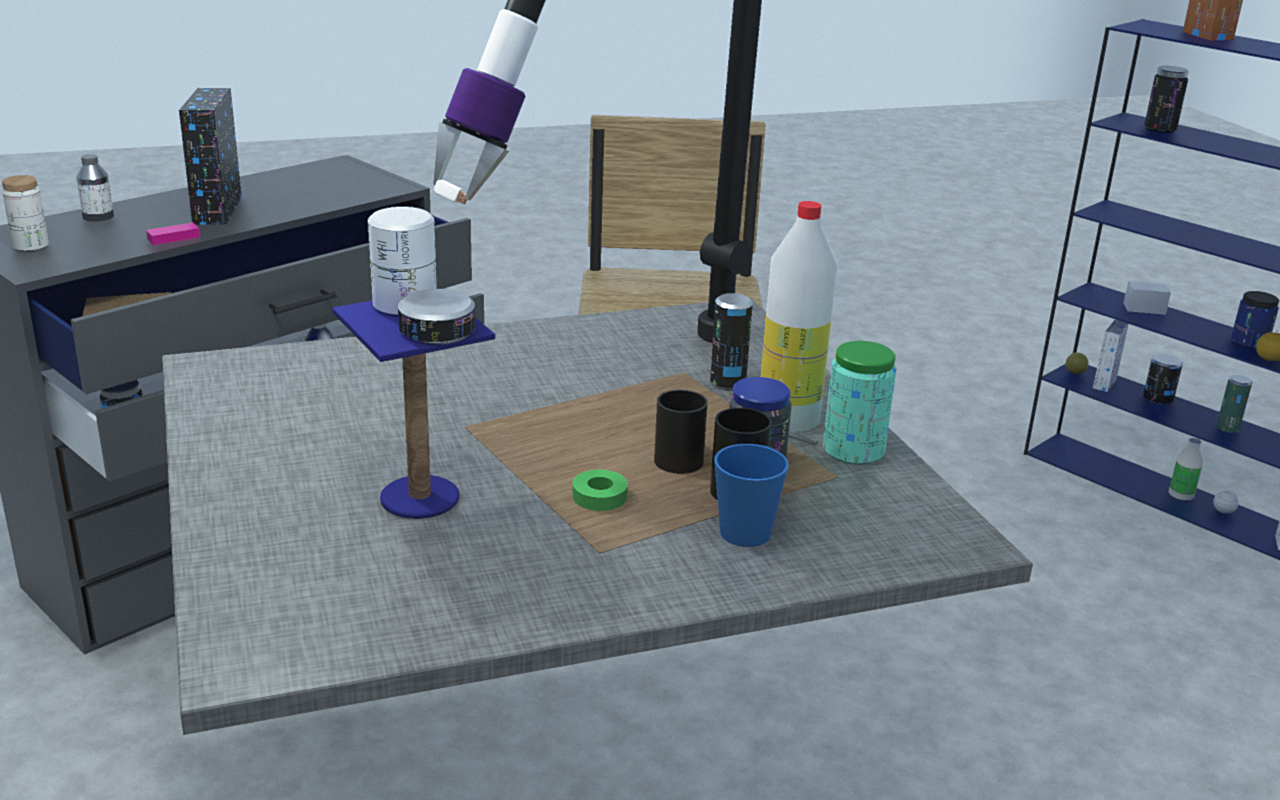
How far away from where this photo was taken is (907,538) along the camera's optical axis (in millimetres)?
1585

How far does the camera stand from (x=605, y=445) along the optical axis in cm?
176.1

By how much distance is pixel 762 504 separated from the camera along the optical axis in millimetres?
1522

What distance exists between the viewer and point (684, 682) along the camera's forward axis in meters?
2.617

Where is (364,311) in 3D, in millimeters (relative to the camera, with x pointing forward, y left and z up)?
(1533, 319, 102)

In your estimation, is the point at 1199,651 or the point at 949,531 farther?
the point at 1199,651

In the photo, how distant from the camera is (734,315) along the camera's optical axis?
1868 mm

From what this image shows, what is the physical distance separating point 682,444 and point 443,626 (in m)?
0.428

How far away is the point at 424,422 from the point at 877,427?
0.583 meters

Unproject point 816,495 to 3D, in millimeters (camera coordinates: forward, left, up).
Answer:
(1668, -222, -120)

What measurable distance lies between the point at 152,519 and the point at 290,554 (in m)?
1.244

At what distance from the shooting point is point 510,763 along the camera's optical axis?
2394mm

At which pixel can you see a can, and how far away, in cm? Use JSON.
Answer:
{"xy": [400, 255], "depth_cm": 148.5}

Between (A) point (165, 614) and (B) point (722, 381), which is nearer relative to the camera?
(B) point (722, 381)

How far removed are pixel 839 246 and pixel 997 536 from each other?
3.410 meters

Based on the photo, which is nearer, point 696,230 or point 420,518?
point 420,518

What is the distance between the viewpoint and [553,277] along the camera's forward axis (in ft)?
14.847

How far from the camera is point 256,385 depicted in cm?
188.2
